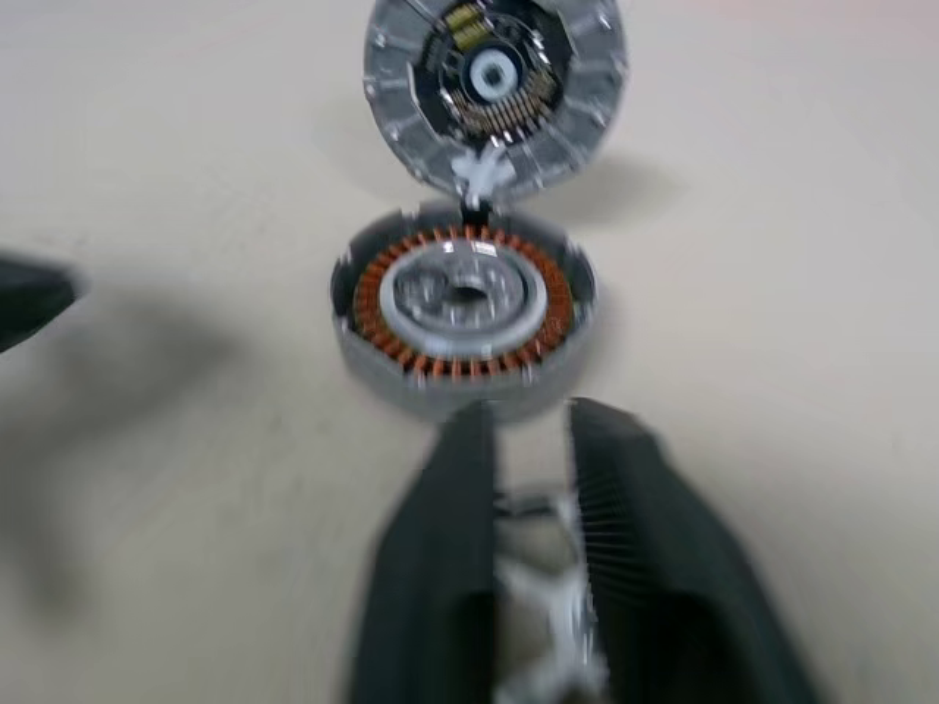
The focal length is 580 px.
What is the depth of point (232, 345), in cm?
22.0
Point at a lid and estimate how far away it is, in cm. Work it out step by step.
Pixel: (493, 94)
Edges: (371, 104), (616, 104)
Apparent size = 616 - 371 = 245 px
Physical size ~ 8.9 cm
Depth = focal length * physical size / apparent size = 580 * 8.9 / 245 = 21.1 cm
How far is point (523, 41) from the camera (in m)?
0.203
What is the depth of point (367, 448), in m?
0.190
